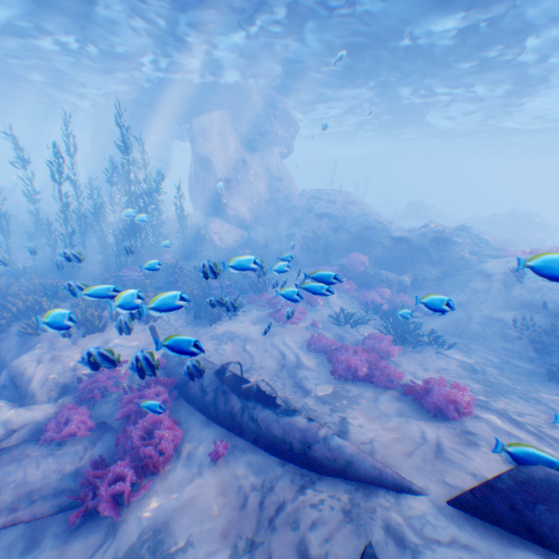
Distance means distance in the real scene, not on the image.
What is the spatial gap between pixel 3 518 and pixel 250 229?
1832 cm

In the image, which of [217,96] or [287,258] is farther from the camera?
[217,96]

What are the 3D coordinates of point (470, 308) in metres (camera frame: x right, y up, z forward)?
(8.78, -1.33, 13.12)

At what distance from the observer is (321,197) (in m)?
21.4

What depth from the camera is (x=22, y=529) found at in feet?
17.2

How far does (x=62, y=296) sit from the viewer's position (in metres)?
11.9

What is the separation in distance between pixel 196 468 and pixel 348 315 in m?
8.64

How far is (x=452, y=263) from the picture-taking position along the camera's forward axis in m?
15.9

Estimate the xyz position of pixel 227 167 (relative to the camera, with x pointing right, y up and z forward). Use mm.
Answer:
(-3743, 8044, 20455)

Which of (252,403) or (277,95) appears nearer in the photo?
(252,403)

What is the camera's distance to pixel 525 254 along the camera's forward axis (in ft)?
47.7

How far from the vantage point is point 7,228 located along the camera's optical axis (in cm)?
1488

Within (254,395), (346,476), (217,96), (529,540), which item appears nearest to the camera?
(529,540)

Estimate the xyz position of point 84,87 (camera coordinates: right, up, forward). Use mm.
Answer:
(-16844, 16550, 24668)

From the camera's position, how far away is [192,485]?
5.31 metres

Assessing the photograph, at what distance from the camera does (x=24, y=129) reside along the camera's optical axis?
52.1m

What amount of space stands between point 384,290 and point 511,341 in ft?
18.3

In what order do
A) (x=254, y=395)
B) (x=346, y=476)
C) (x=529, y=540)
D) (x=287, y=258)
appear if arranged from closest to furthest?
(x=529, y=540)
(x=346, y=476)
(x=254, y=395)
(x=287, y=258)

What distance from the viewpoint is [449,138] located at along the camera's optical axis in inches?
1490

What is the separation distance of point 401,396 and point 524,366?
5.78 metres

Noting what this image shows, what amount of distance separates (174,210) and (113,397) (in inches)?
1233

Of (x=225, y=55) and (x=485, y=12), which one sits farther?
(x=225, y=55)

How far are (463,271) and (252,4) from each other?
1586cm
